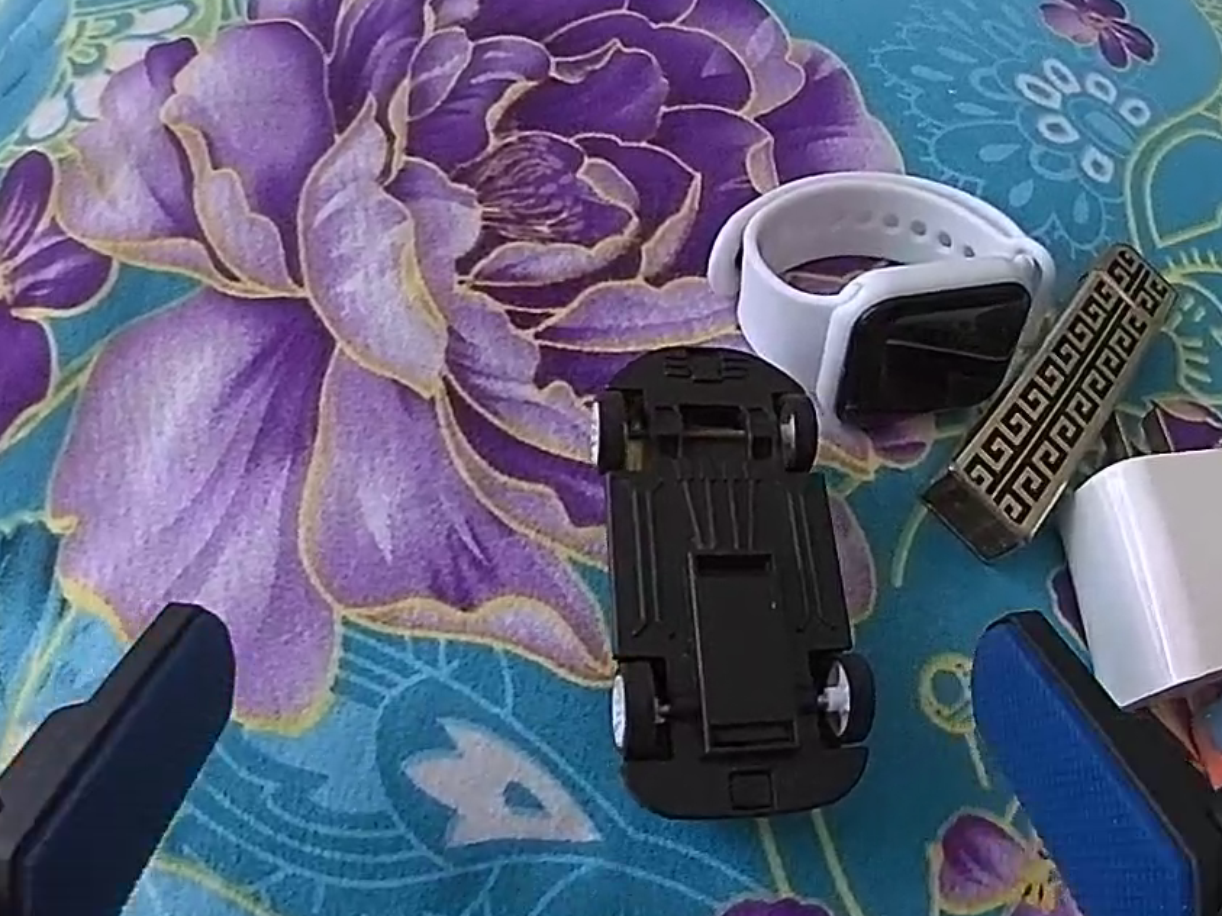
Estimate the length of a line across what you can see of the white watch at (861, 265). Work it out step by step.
Real size ≈ 5.8 cm
Endpoints: (777, 188), (996, 389)
Apparent size = √((996 - 777)² + (389 - 188)²) = 297 px
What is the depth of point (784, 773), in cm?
10.6
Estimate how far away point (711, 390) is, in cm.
14.1
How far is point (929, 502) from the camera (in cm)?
15.3
